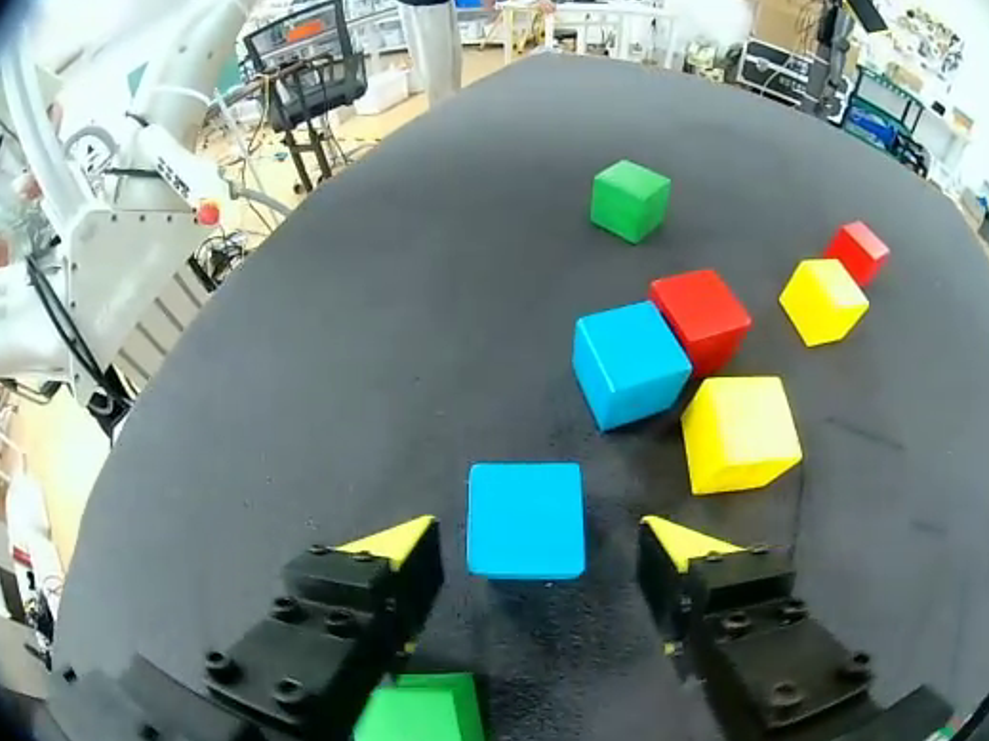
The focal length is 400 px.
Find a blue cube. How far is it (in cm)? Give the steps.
Location: (524, 520)
Endpoints: (467, 520), (584, 520)
Apparent span = 584 - 467 = 117 px
Actual span ≈ 3.0 cm
Depth = focal length · actual span / apparent span = 400 · 3.0 / 117 = 10.3 cm
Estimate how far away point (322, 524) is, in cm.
12.1
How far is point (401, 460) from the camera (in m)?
0.136
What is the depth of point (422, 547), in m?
0.090
